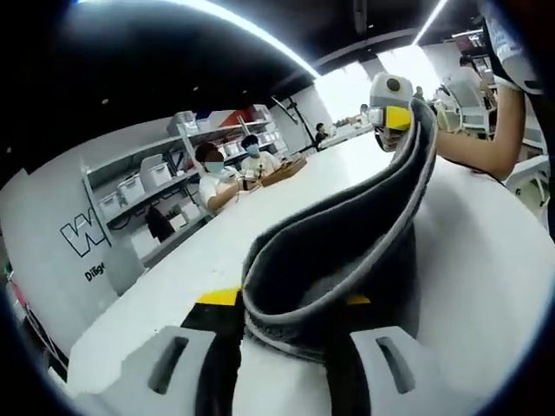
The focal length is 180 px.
Prompt: Estimate how far from the lens the point at (399, 119) is. Roughly is fine.
Response: Around 153 millimeters.

Prompt: From where the camera is, is the point at (420, 137) the more distant one compared to the point at (218, 239)?
Response: No.

Prompt: Estimate the true distance between the point at (406, 100) and the point at (216, 235). Roughly is fine.
Response: Around 733 millimeters.

Prompt: Tell me how far into the scene the point at (406, 100) sits, measured from the camera. Roughly is fine.
Response: Around 206 millimeters.

Prompt: Which one is deeper in the image, the point at (365, 336) or the point at (216, 235)?
Response: The point at (216, 235).

